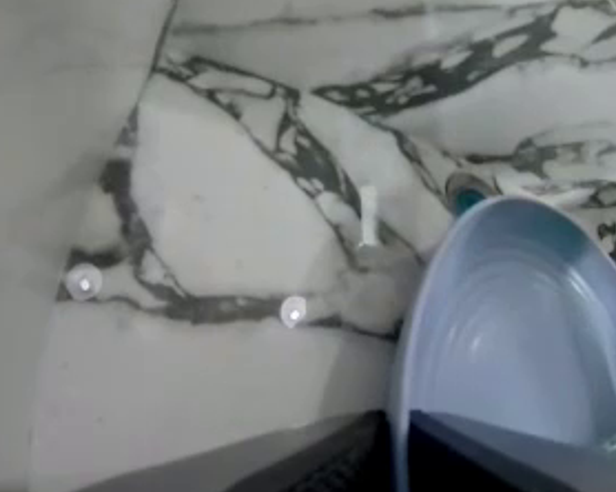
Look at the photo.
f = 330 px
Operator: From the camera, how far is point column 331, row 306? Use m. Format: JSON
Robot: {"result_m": 0.125}
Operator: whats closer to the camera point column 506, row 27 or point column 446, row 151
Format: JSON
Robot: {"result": "point column 506, row 27"}
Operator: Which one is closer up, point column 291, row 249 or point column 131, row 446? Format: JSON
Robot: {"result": "point column 131, row 446"}
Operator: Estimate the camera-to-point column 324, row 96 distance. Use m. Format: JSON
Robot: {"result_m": 0.174}
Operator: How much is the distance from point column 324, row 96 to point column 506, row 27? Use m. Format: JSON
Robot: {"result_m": 0.099}
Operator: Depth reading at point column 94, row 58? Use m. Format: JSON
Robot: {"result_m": 0.120}
